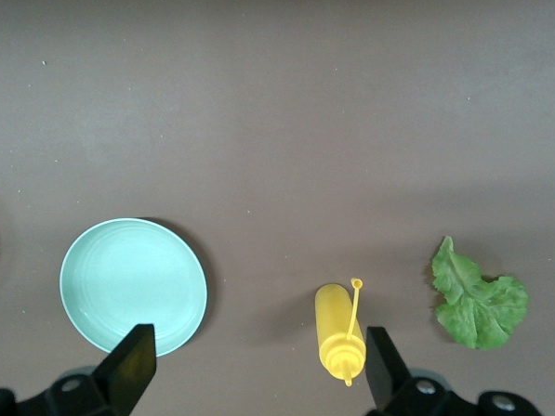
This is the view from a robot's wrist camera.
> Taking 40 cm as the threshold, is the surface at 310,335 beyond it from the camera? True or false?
True.
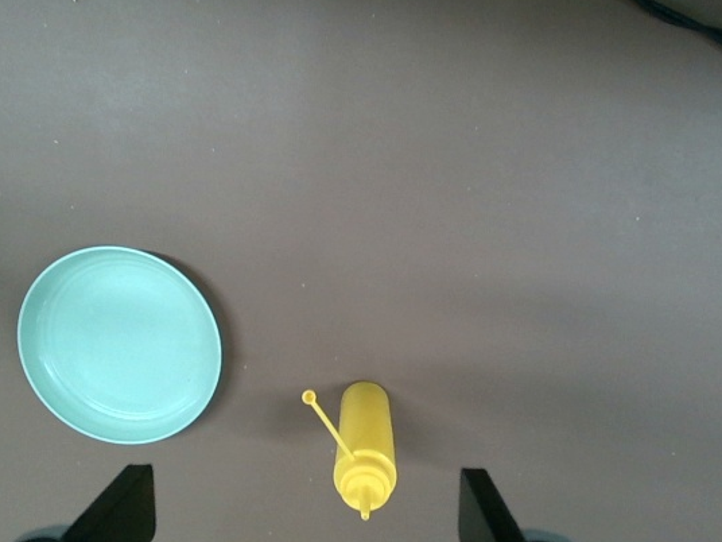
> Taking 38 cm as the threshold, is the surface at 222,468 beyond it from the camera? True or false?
True.
